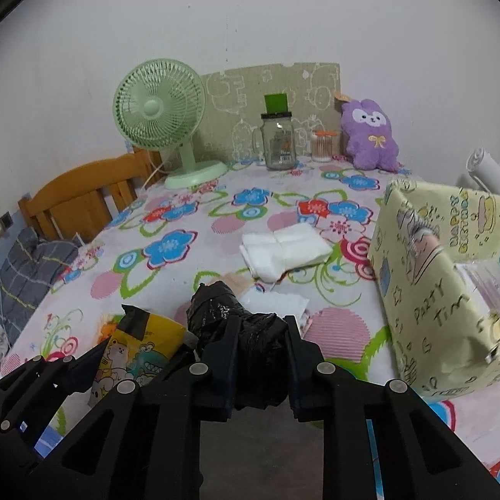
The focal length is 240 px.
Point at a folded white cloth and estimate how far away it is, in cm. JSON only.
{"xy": [286, 250], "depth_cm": 23.6}
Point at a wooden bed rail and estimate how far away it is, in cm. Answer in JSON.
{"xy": [82, 196], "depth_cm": 71.0}
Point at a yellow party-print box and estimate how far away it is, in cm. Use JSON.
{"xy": [426, 327], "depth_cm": 10.4}
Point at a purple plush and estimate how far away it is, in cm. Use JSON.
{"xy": [370, 135], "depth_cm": 45.3}
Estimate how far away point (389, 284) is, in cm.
17.2
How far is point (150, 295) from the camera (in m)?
0.247
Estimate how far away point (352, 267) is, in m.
0.240
